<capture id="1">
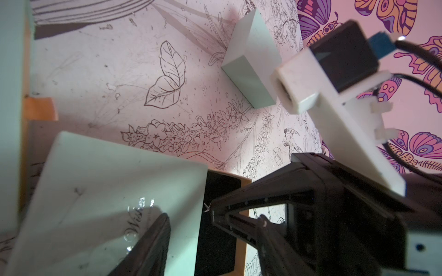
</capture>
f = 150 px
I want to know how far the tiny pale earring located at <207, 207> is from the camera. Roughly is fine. The camera is 14 cm from the tiny pale earring located at <207, 207>.
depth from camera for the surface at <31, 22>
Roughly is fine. Approximately 9 cm.
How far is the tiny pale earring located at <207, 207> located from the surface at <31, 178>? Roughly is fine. They're about 12 cm apart.
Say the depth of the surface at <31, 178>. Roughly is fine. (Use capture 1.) 8 cm or so.
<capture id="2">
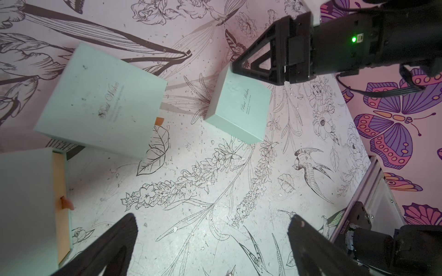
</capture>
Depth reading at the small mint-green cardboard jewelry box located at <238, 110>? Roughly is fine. Looks like 23 cm.
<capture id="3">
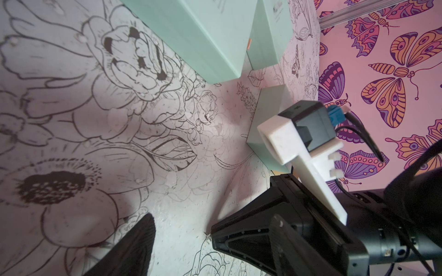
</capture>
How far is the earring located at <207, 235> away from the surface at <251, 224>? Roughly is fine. It's about 5 cm.
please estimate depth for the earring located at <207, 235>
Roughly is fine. 16 cm.
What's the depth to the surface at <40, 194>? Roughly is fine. I'd say 7 cm.
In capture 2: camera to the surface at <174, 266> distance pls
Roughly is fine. I'd estimate 19 cm.
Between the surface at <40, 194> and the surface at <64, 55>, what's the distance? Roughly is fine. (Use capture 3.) About 6 cm, straight-line.
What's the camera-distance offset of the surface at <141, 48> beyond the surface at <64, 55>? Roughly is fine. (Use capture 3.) 3 cm.
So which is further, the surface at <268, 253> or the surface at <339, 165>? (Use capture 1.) Probably the surface at <339, 165>.
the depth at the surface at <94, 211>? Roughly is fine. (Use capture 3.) About 9 cm from the camera.
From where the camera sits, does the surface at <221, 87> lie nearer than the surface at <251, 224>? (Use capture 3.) No.
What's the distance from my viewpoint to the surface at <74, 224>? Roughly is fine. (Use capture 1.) Estimated at 7 cm.
